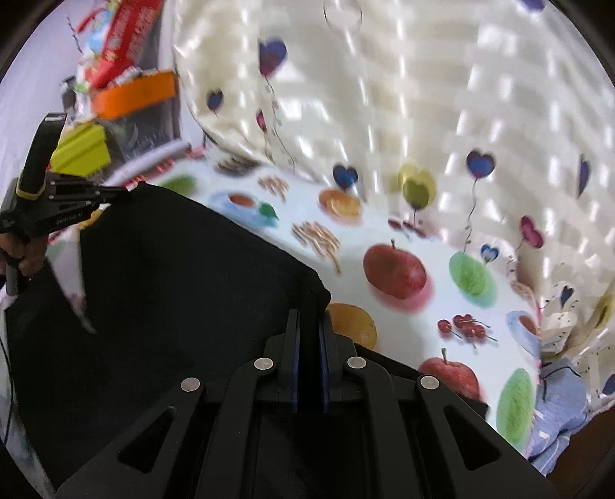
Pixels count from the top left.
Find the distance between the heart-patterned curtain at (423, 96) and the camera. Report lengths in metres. Approx. 0.221 m.
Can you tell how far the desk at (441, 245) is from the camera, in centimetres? Approx. 30.7 cm.
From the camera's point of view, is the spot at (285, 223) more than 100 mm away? Yep.
